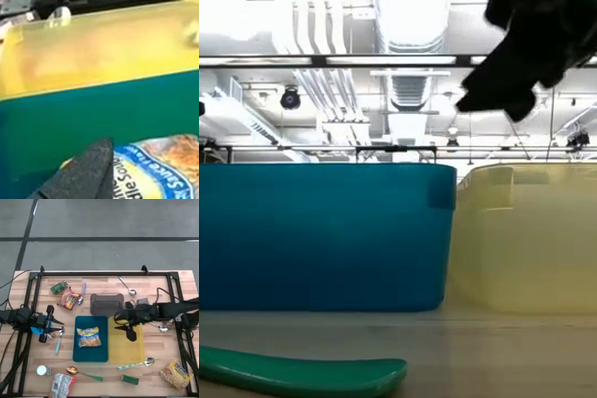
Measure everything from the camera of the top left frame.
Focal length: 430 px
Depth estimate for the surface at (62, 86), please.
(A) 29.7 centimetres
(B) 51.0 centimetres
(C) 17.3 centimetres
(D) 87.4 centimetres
B

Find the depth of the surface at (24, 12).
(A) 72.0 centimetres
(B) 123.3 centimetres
A

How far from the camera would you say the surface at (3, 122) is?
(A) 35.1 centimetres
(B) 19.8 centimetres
A

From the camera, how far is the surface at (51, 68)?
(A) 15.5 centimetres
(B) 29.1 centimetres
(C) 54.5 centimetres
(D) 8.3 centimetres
C

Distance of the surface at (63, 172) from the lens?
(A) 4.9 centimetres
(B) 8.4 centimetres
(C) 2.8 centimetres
B

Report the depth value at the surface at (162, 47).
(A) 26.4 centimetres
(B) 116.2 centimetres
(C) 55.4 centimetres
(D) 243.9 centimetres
C

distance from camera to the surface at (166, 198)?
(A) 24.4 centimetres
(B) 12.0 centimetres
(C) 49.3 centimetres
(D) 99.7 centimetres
A

